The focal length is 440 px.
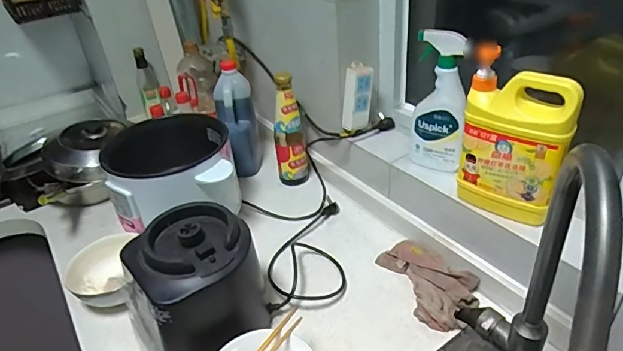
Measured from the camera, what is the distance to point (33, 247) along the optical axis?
110.0 centimetres

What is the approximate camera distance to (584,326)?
30.5 centimetres

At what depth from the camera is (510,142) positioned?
0.62 m

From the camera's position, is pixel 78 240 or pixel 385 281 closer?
pixel 385 281

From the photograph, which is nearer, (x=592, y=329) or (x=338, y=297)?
(x=592, y=329)

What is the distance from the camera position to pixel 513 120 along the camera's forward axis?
0.60m

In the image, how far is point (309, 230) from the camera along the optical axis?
0.89m

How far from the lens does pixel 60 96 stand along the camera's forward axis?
1.70 m

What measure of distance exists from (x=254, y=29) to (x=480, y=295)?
80.8cm

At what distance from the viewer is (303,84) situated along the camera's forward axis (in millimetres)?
1020

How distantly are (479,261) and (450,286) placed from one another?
0.10 meters

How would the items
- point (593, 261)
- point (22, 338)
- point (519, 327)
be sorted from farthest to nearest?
point (22, 338) → point (519, 327) → point (593, 261)

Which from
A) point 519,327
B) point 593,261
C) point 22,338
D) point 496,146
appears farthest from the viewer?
point 22,338

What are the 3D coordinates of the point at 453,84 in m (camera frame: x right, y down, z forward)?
(0.232, -0.149, 0.721)

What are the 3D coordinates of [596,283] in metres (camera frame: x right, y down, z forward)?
(0.195, 0.073, 0.301)

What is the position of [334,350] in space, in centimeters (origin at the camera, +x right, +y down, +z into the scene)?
(3.5, 26.5, 66.8)

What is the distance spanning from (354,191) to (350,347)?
0.37 meters

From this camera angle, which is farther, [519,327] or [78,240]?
[78,240]

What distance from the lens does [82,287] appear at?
0.77 m

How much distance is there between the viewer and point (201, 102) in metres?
1.14

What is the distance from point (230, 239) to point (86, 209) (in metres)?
0.59

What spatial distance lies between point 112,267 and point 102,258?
27 millimetres

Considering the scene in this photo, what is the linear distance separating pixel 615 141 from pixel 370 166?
420 mm
